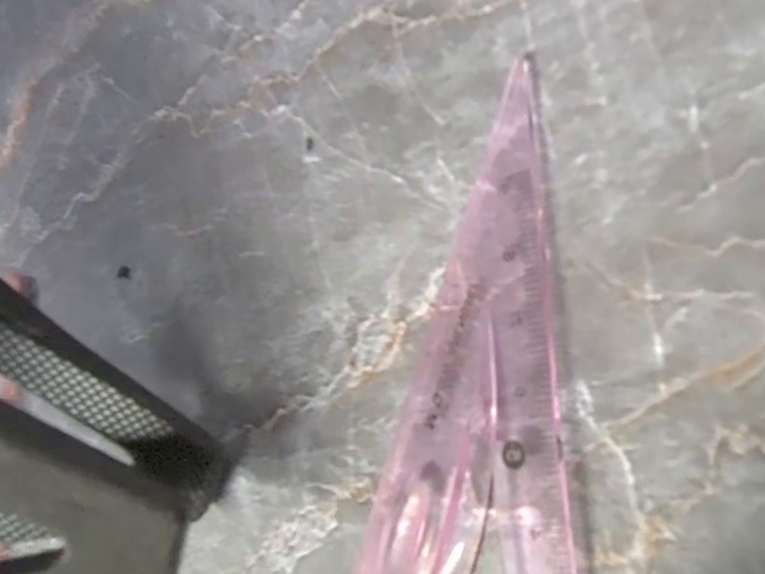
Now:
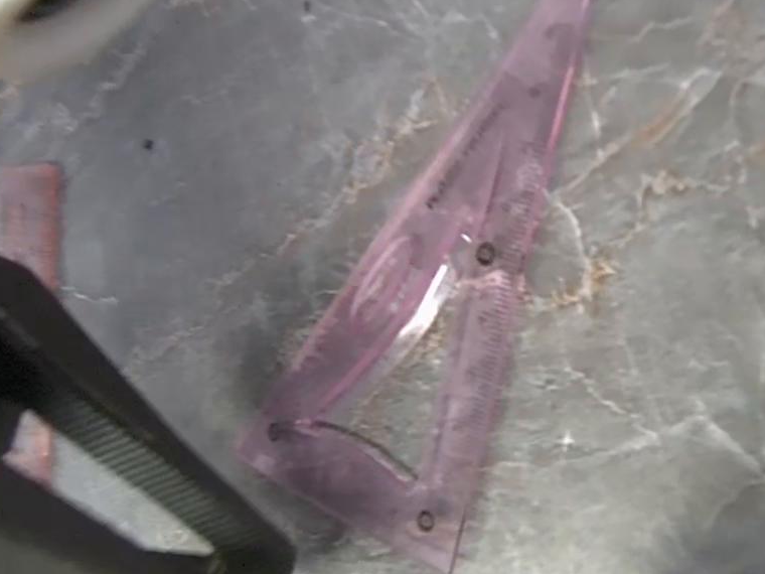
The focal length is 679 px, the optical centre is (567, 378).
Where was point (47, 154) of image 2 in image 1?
[15, 261]
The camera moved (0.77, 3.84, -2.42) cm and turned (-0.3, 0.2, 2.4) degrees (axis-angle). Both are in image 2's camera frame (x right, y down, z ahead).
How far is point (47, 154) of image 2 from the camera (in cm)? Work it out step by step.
In image 1: (15, 261)
Lens distortion: small, but non-square pixels can throw off triangulation
Estimated depth ≈ 19.9 cm
